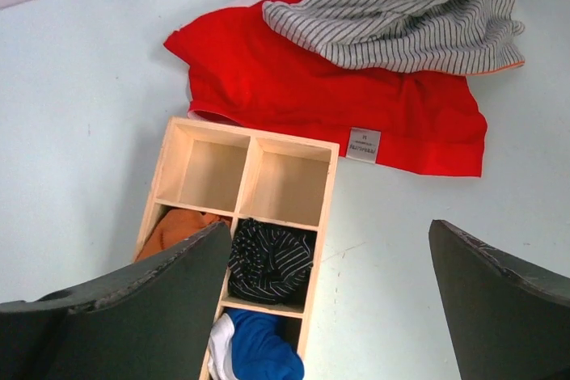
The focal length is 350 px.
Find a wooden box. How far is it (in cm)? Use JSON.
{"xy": [259, 178], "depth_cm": 36.4}
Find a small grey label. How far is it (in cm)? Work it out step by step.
Location: (364, 139)
Endpoints: (360, 160), (366, 130)
Apparent size = √((366 − 360)² + (160 − 130)²) = 31 px
True size ≈ 3.3 cm
Distance from the camera = focal length × true size / apparent size = 350 × 3.3 / 31 = 37.3 cm
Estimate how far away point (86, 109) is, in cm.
37.3
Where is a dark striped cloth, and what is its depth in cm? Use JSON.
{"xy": [399, 31], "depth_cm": 35.7}
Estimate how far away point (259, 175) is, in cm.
36.5
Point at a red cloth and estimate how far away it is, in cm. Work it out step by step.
Location: (264, 84)
Endpoints: (166, 42), (486, 127)
Apparent size = √((486 − 166)² + (127 − 42)²) = 331 px
True size ≈ 34.9 cm
Distance from the camera = focal length × true size / apparent size = 350 × 34.9 / 331 = 36.9 cm
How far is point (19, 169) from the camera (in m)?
0.36
